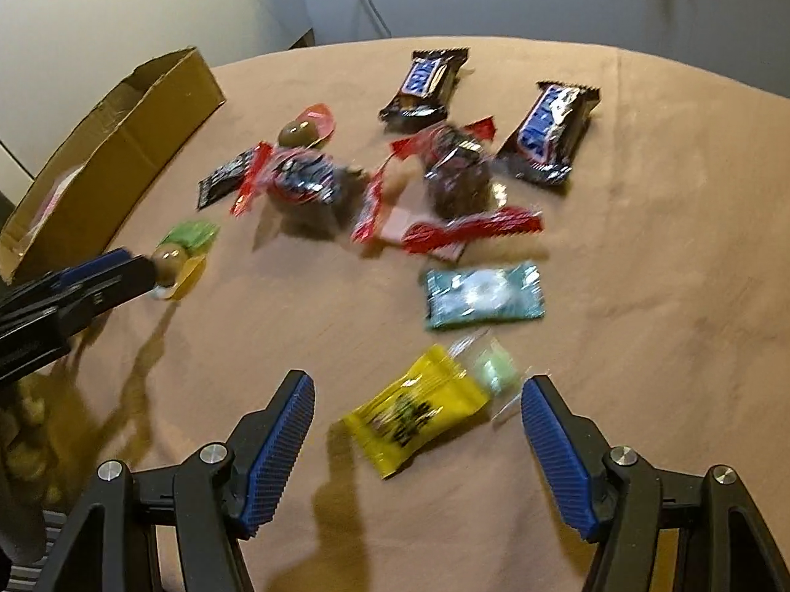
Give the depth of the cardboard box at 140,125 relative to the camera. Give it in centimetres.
Around 22.3 cm.
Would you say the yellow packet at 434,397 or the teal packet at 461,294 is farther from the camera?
The teal packet.
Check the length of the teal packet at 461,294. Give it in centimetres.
Around 4.6 cm.
